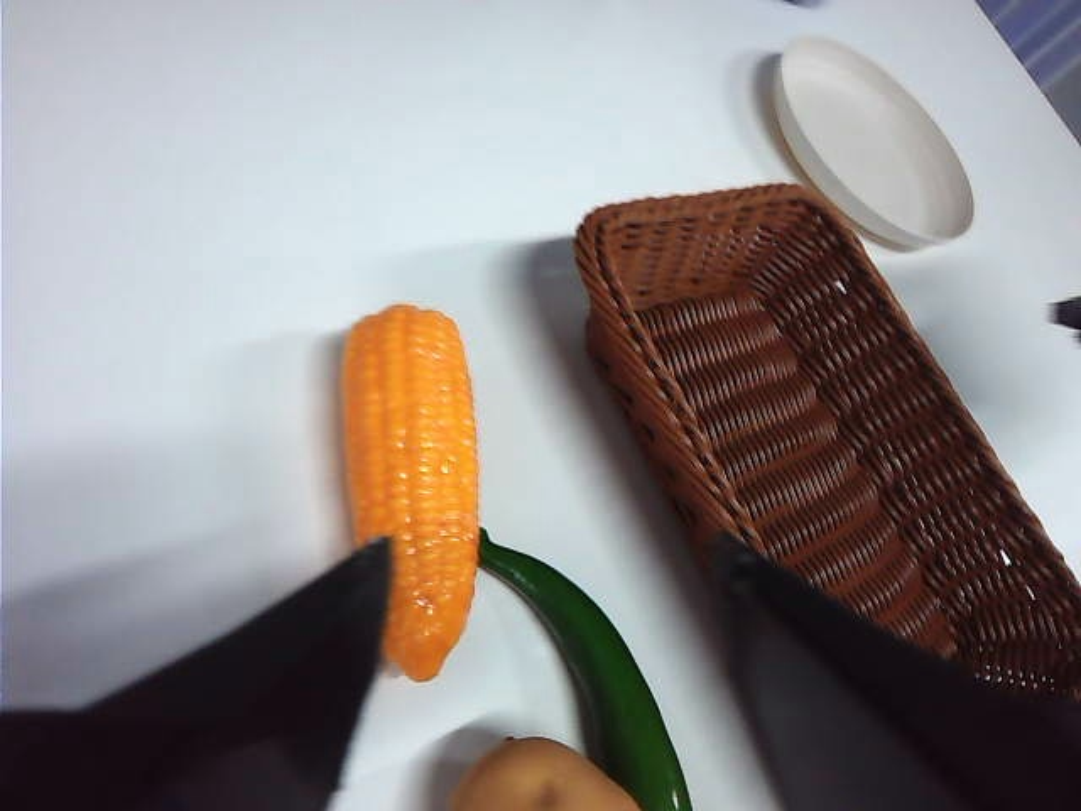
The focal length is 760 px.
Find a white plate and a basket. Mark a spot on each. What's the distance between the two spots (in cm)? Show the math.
White plate: pixel (870, 142), depth ≈ 64.0 cm
Basket: pixel (828, 424), depth ≈ 41.5 cm
Offset in the image plane ≈ 25.6 cm
Depth offset = 64.0 − 41.5 = 22.5 cm
Total distance = √(offset in the image plane² + depth offset²) = √(25.6² + 22.5²) = 34.1 cm
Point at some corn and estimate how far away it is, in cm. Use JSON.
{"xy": [409, 482], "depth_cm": 25.3}
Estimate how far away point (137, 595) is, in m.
0.254
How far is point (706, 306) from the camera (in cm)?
41.5
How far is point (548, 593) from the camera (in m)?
0.293
